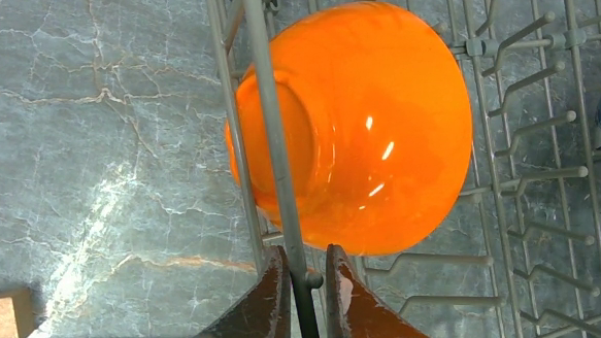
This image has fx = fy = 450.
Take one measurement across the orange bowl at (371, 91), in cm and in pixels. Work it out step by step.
Real span ≈ 10.3 cm
Opposite edges: (356, 2), (399, 251)
Span in the image = √((399 - 356)² + (251 - 2)²) = 253 px
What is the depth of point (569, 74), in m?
0.35
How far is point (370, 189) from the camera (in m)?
0.17
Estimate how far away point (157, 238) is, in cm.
26.0
